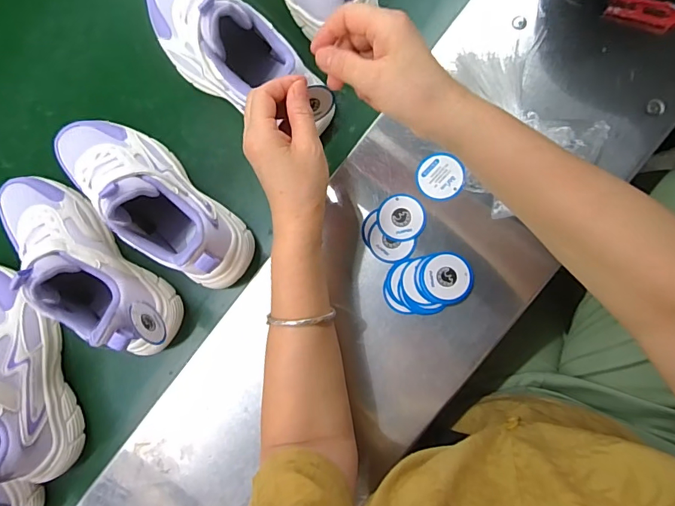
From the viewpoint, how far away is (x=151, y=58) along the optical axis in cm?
52.2

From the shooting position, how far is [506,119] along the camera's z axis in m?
0.309

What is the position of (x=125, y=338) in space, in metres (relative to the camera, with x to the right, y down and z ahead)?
(-0.200, 0.081, 0.399)

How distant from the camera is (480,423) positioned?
1.502 feet

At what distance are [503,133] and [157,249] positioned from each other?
31.8 centimetres

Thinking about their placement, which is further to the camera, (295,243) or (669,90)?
(669,90)

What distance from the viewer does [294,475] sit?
32.1 centimetres

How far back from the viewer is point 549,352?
0.568m

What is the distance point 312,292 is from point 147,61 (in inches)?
14.65

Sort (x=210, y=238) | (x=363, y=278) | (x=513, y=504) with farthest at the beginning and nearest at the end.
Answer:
1. (x=363, y=278)
2. (x=210, y=238)
3. (x=513, y=504)

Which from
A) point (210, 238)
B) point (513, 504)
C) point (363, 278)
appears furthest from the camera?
point (363, 278)

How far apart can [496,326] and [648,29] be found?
12.73 inches

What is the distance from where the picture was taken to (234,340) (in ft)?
1.513

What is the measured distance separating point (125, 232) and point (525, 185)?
0.346 metres

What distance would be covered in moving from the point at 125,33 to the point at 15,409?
44.8 cm

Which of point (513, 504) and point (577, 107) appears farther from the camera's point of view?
point (577, 107)

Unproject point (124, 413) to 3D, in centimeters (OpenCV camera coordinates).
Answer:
(-26.0, 19.6, 51.3)

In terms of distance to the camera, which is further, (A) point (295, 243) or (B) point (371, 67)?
(A) point (295, 243)

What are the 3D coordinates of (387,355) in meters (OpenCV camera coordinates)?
(0.051, 0.105, 0.433)

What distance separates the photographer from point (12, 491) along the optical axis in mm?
461

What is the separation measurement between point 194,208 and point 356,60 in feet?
0.684

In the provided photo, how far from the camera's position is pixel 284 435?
36.3 centimetres

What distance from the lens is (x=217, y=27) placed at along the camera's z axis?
0.381 meters
